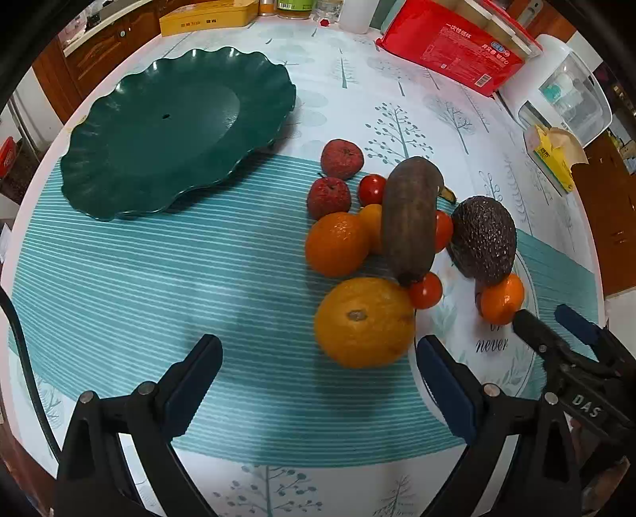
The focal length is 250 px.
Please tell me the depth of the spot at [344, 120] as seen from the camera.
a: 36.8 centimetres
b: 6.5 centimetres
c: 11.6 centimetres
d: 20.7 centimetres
d
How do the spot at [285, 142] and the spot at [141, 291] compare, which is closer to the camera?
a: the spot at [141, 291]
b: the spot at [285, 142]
a
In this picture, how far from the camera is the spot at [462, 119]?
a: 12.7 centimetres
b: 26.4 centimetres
b
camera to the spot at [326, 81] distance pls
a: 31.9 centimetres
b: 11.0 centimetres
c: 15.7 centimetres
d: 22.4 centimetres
d
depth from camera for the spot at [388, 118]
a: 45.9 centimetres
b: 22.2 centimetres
b
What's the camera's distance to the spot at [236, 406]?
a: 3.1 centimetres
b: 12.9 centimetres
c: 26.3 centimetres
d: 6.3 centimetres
b
